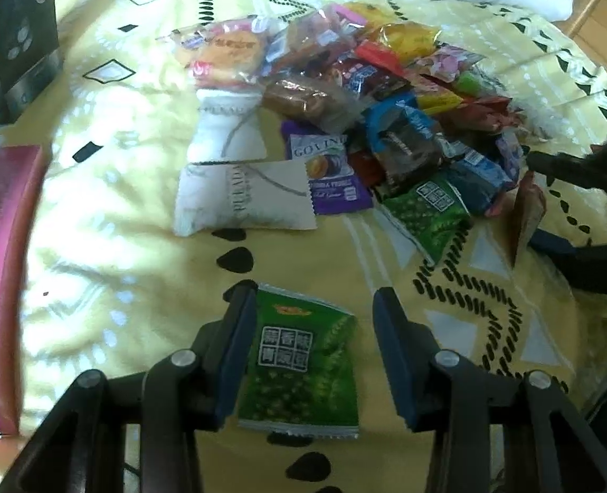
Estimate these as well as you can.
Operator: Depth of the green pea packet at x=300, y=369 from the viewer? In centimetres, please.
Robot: 14.0 cm.
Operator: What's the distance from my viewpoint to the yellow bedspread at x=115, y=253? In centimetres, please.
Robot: 14.9 cm.
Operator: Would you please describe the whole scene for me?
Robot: A pile of small packaged snacks in many colours lies on a yellow patterned cloth. A single green packet sits apart from the pile, between the dark jaws of a gripper. Part of a reddish-pink object is visible at the left edge, with a dark object above it.
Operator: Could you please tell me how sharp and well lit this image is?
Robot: The image is somewhat soft and grainy, with bright light washing out parts of the cloth.
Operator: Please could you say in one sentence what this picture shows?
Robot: The picture shows a dark gripper positioned around a green snack packet, with a heap of assorted wrapped snacks behind it on a yellow patterned cloth.
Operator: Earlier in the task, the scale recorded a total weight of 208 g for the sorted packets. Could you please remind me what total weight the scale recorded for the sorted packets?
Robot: It recorded 208 g.
